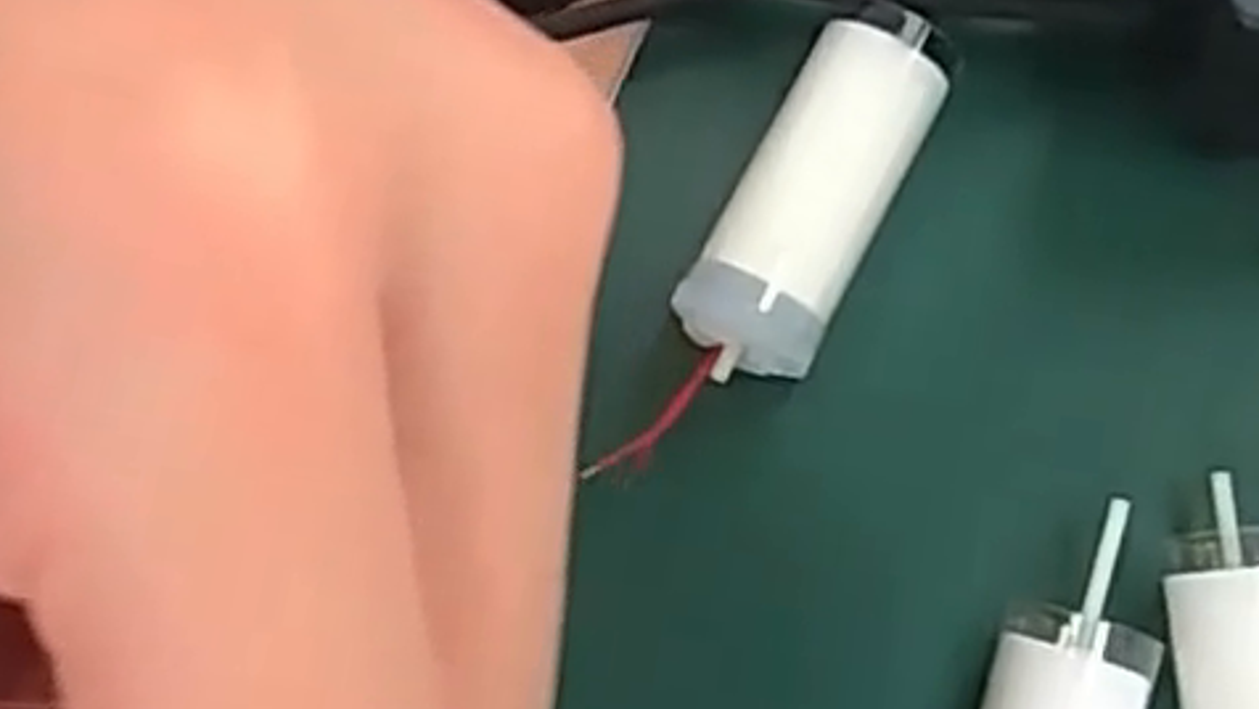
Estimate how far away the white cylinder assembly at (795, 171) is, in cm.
24.6
